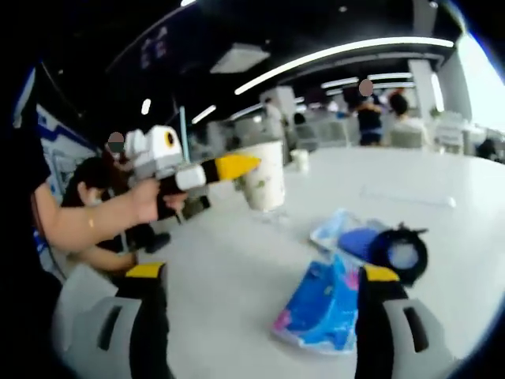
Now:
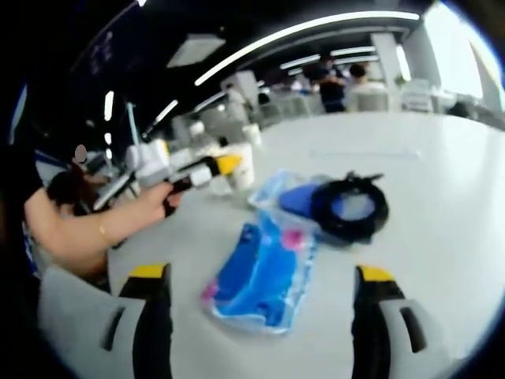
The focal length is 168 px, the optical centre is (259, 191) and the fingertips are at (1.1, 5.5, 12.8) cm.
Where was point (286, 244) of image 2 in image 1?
[349, 283]
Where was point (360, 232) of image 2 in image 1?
[407, 279]
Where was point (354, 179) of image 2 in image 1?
[405, 231]
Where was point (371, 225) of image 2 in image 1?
[413, 272]
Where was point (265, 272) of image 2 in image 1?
[336, 308]
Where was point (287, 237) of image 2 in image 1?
[350, 277]
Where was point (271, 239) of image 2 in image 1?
[341, 280]
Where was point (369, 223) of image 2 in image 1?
[412, 271]
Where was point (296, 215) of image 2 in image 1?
[355, 257]
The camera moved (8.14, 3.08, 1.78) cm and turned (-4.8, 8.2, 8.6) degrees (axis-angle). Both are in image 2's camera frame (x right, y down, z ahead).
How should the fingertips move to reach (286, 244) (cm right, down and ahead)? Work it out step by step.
Match in image 1: (349, 283)
Lens distortion: too large to triangulate
Estimated depth ≈ 19.0 cm
Right of the camera ≈ 3.2 cm
Down from the camera ≈ 6.2 cm
From the fingertips = (right, down, depth) − fingertips = (3.2, 6.2, 19.0) − (1.1, 5.5, 12.8) = (2.1, 0.7, 6.2) cm
If I closed now, would that point be between the fingertips? no
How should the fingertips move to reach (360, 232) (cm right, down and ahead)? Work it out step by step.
Match in image 1: (407, 279)
Lens distortion: too large to triangulate
Estimated depth ≈ 15.2 cm
Right of the camera ≈ 10.7 cm
Down from the camera ≈ 4.3 cm
From the fingertips = (right, down, depth) − fingertips = (10.7, 4.3, 15.2) − (1.1, 5.5, 12.8) = (9.6, -1.2, 2.4) cm
If I closed now, would that point be between the fingertips? no
